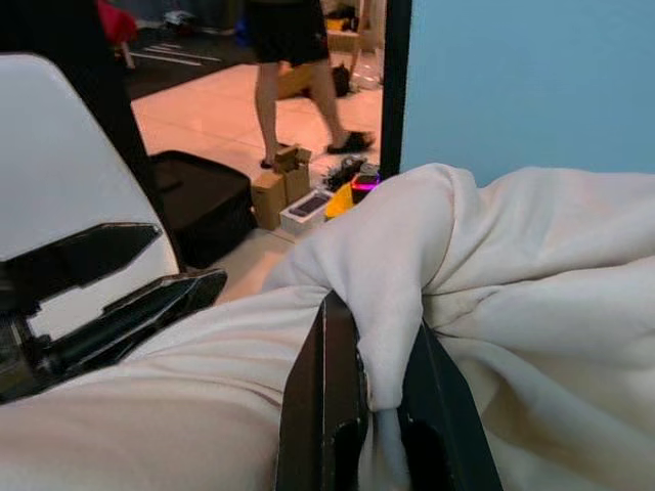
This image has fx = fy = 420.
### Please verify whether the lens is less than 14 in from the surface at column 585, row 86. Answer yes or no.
Yes.

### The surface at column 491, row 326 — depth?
8.9 cm, roughly.

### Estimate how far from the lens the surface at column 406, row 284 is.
Depth: 8.0 cm.

